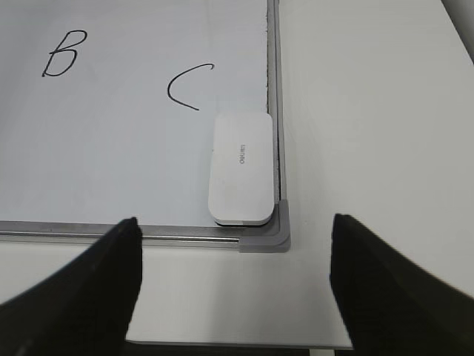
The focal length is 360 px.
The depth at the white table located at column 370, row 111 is 17 in.
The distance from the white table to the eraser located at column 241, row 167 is 7 in.
